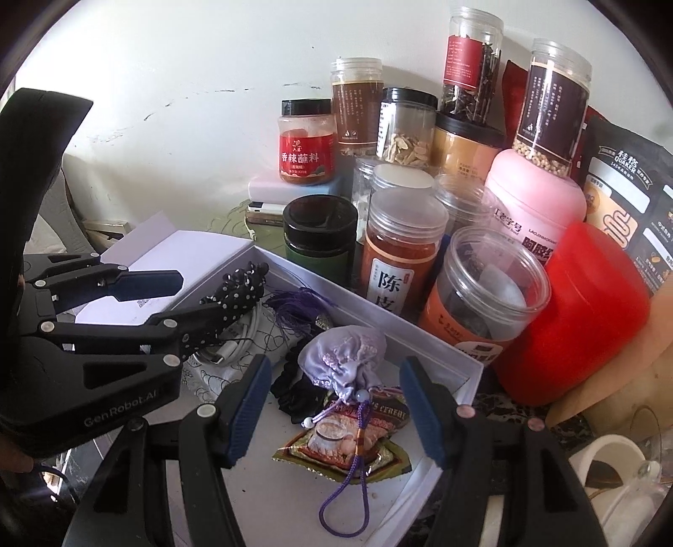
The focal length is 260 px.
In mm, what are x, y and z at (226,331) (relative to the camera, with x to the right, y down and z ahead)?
(-78, 30, 175)

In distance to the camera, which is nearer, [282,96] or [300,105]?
[300,105]

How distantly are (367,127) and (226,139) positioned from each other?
239 millimetres

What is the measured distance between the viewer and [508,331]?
0.143 meters

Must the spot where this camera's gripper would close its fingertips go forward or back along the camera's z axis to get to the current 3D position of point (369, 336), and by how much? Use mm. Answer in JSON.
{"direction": "forward", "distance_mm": 40}

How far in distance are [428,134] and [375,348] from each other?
0.705 ft

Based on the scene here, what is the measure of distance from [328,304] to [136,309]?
0.179 meters

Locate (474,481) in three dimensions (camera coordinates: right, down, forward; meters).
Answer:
(0.035, 0.047, 0.044)

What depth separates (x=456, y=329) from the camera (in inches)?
6.48

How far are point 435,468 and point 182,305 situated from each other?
21.9cm

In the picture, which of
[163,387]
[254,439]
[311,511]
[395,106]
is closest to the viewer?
[163,387]

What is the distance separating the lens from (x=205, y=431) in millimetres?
63

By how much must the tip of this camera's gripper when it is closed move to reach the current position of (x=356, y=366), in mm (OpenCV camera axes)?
(12, 7, 15)

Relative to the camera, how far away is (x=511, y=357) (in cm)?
18.0

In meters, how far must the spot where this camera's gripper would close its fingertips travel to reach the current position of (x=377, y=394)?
0.059

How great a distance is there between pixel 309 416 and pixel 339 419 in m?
0.027

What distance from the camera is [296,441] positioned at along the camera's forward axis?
0.476 feet

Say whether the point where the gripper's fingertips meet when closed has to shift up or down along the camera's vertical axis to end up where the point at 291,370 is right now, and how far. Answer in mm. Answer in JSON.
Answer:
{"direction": "down", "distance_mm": 28}

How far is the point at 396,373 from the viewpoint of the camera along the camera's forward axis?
8.20 inches

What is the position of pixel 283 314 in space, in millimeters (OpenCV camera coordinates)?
(-42, 19, 212)

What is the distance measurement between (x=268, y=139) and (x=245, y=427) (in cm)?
37.4

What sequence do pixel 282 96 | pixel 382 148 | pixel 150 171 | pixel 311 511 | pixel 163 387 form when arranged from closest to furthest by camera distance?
pixel 163 387 < pixel 311 511 < pixel 382 148 < pixel 282 96 < pixel 150 171

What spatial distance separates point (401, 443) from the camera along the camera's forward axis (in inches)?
6.59

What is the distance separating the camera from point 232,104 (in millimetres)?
290

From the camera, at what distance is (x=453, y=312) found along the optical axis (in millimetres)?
163

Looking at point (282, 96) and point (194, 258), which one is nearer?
point (194, 258)

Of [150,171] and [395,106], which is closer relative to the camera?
[395,106]
